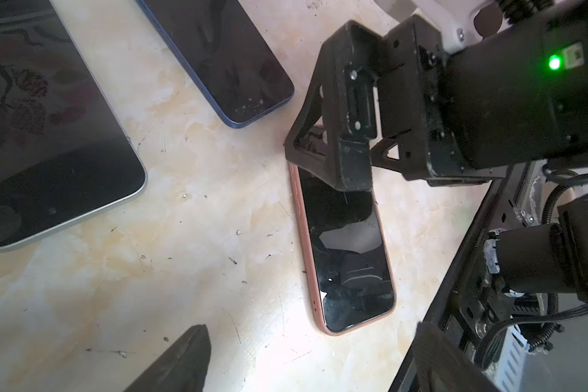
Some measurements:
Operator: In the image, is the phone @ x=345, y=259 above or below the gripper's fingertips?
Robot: above
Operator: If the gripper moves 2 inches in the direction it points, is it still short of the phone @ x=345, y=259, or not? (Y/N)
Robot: Y
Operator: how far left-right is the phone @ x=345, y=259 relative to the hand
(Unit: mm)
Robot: 27 millimetres to the right
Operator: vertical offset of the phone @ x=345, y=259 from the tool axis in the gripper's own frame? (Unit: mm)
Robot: 45 millimetres down
